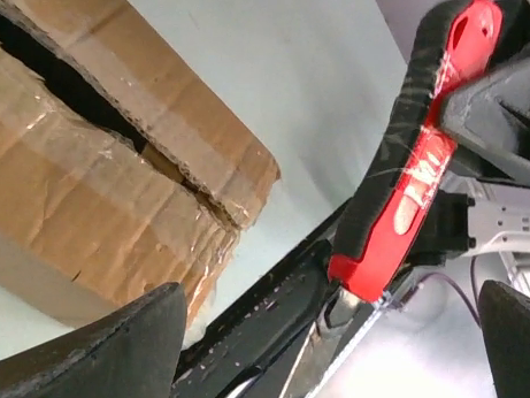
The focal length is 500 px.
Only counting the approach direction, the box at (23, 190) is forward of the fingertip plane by 7.2 centimetres.
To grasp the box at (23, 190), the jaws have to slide left.
